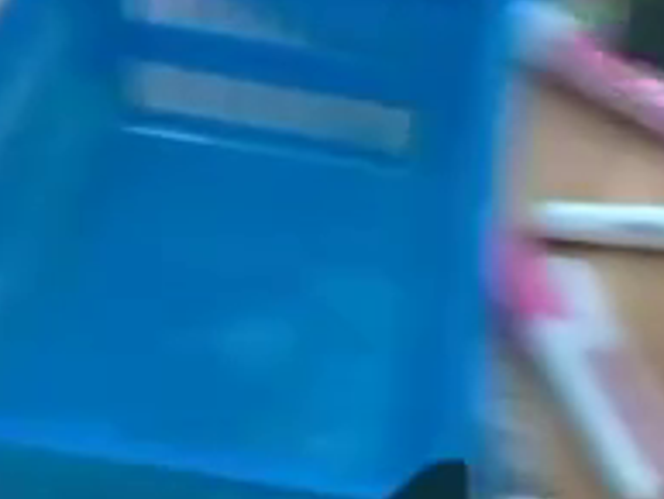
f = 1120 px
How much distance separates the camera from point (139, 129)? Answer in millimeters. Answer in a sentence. Measured from the camera, point (139, 129) is 312 millimeters away.
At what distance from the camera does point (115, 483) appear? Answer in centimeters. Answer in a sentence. Measured from the camera, point (115, 483) is 18.8 centimeters away.
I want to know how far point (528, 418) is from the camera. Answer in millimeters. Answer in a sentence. From the lens, point (528, 418) is about 256 millimeters away.
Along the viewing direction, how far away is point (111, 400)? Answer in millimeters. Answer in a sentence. The estimated depth of point (111, 400) from the camera is 253 millimeters.
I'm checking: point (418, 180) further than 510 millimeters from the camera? No
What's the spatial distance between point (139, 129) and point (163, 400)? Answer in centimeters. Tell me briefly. Straight-line distance, point (139, 129) to point (163, 400): 8.9 centimeters.
